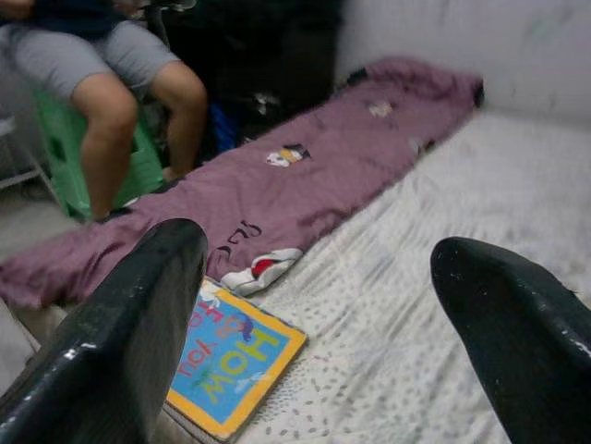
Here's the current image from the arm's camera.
Do you have the colourful book in sight? True or false?
True.

So how far away from us is the spot at pixel 244,164 in this picture?
92.0 centimetres.

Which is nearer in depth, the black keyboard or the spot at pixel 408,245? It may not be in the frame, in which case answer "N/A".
N/A

